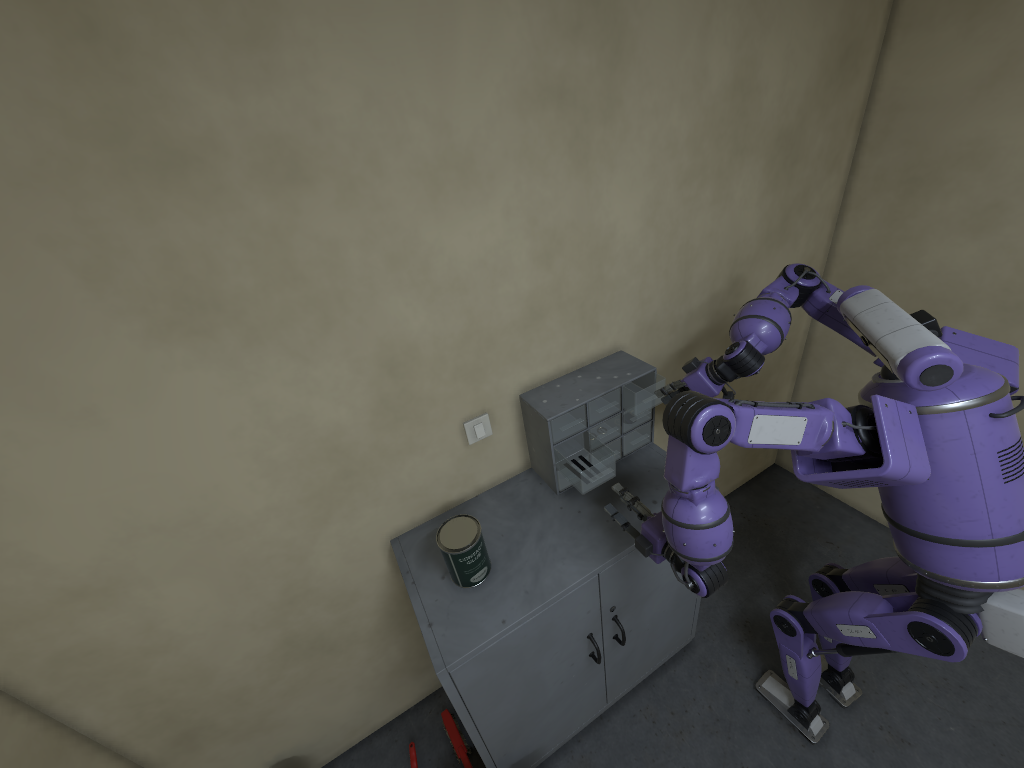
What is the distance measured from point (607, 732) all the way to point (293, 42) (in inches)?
83.41

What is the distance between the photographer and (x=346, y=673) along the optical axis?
54.01 inches

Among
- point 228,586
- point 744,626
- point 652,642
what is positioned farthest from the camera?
point 744,626

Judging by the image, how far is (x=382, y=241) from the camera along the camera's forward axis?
2.877ft

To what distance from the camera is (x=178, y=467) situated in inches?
34.06

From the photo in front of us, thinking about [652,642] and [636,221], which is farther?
[652,642]

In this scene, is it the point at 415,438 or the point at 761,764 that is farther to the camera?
the point at 761,764

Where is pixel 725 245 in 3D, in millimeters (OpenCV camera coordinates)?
(739, -480, 1410)

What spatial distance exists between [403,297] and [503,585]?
762 mm

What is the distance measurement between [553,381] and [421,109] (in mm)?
770

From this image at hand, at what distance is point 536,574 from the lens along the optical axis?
3.473ft

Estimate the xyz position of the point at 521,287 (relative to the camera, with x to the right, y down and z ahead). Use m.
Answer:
(0.025, -0.258, 1.088)

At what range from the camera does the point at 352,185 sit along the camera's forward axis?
2.652 ft

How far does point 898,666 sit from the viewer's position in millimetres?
1504

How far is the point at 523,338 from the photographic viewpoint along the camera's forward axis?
116.0cm

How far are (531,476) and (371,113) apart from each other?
106.0 cm

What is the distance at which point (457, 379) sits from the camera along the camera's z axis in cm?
111.0

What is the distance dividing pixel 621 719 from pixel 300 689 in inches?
44.31

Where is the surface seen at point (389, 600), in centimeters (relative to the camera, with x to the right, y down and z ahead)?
(-40.0, 70.6, 132.9)

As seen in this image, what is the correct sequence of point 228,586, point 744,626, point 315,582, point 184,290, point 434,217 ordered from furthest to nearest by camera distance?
point 744,626, point 315,582, point 228,586, point 434,217, point 184,290

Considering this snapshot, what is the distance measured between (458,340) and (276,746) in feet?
4.905

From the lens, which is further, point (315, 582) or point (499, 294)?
point (315, 582)

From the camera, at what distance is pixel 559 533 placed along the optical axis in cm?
115.3
